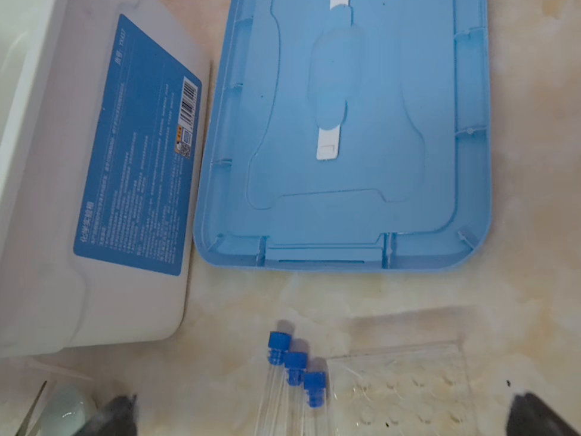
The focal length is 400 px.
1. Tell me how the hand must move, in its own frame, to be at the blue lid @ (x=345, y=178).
right 2.3 centimetres; down 4.7 centimetres; forward 22.0 centimetres
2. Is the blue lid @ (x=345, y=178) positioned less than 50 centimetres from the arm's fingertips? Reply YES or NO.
YES
